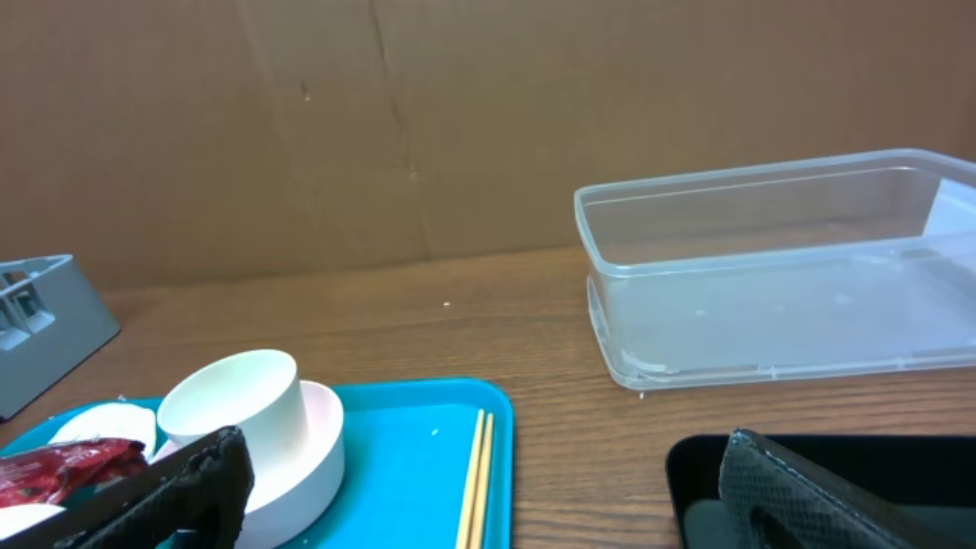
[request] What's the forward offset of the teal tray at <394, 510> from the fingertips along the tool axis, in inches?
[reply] 5.7 inches
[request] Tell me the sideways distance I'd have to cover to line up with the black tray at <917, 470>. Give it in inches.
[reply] right 8.6 inches
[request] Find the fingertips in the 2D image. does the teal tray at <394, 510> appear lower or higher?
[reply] lower
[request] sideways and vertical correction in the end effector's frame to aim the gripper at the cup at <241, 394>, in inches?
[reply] left 5.5 inches and down 4.4 inches
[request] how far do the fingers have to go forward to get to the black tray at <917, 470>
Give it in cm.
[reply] 11.4 centimetres
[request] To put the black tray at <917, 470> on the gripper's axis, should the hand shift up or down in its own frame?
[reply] down
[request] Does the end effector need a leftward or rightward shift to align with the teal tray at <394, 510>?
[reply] left
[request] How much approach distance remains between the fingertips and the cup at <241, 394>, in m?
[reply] 0.156 metres
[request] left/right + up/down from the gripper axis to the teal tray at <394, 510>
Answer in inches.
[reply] left 2.2 inches and down 7.4 inches
